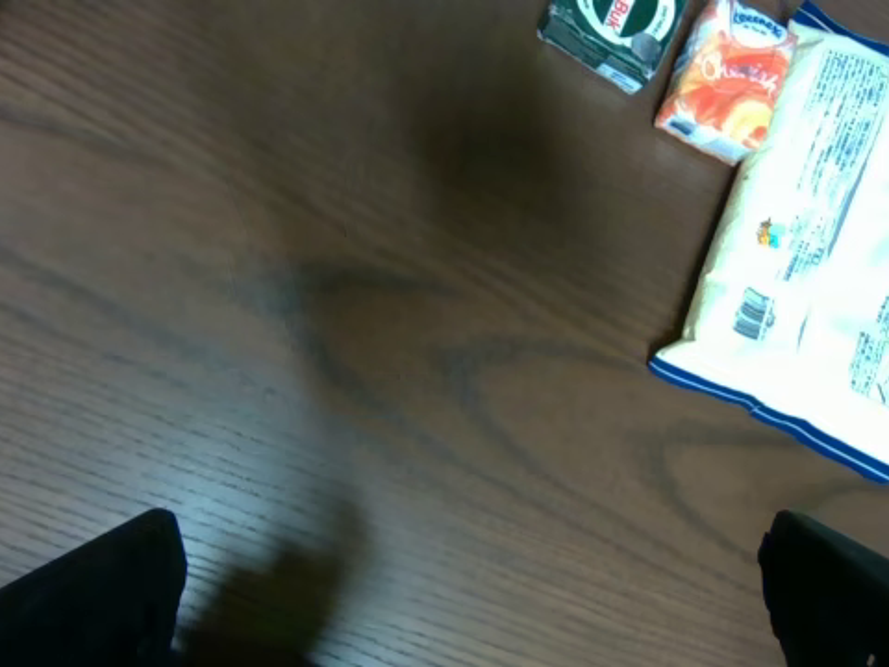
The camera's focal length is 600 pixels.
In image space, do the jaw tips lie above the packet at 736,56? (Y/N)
N
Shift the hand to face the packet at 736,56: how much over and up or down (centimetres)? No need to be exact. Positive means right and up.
(14, 7)
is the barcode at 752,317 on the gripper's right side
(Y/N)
Y
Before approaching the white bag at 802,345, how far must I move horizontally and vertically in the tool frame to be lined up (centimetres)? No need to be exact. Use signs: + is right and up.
(17, -6)
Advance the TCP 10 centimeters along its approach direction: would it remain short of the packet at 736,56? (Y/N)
Y
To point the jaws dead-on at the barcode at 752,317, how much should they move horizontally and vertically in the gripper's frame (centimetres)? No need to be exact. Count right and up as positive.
(14, -5)
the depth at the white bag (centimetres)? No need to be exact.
29
